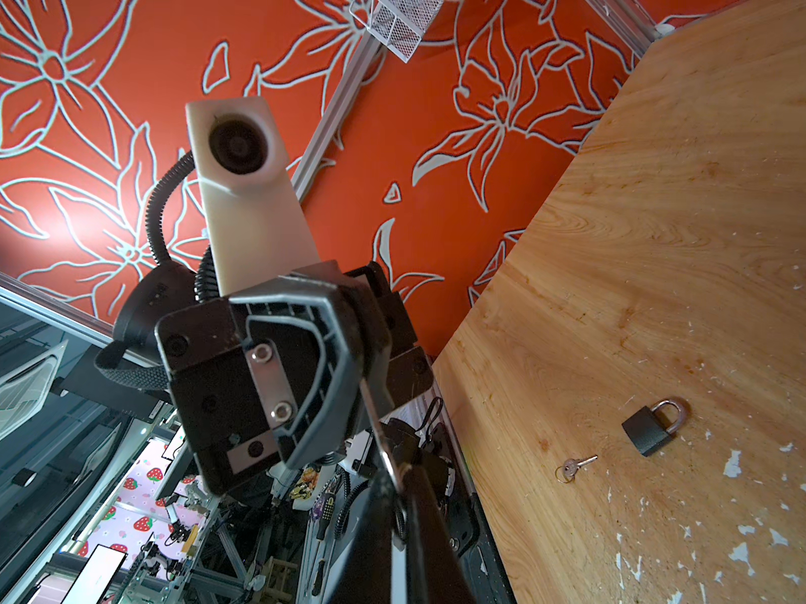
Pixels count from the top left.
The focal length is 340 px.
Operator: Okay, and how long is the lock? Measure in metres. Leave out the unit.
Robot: 0.052
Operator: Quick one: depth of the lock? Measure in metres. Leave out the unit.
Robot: 0.299
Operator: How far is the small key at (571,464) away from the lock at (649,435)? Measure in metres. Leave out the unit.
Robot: 0.088
